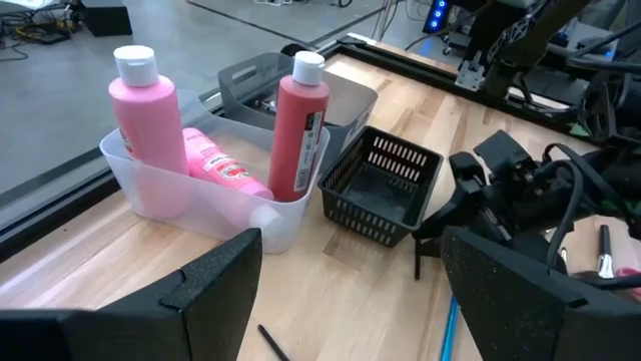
### How far and in which direction is the pink bottle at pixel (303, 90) from the gripper's fingertips? Give it as x, y, z in cm using camera axes x forward, y right, z down.
(18.9, -2.8, -10.4)

